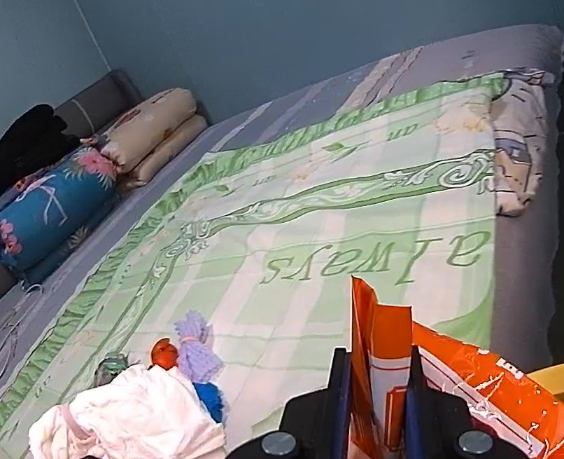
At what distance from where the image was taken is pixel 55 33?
2.267 m

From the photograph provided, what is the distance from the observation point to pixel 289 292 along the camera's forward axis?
23.00 inches

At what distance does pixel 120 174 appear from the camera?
75.23 inches

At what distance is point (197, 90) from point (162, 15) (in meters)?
0.477

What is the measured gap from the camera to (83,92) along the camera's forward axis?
7.757 ft

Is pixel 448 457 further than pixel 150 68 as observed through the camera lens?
No

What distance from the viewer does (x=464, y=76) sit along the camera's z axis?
0.966m

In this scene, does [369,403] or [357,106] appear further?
[357,106]

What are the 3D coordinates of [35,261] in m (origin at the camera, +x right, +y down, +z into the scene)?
(-1.038, 0.113, 1.572)

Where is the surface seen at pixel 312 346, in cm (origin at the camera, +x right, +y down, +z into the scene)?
(3.2, 13.0, 46.9)

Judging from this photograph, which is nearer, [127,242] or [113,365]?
[113,365]

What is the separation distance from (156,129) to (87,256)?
0.798m

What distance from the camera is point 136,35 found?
89.56 inches

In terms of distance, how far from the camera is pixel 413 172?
2.176ft

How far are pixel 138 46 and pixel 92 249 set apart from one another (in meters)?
1.398

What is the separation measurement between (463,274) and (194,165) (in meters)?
1.426

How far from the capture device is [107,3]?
222.8 cm

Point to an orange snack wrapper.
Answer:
(461, 389)
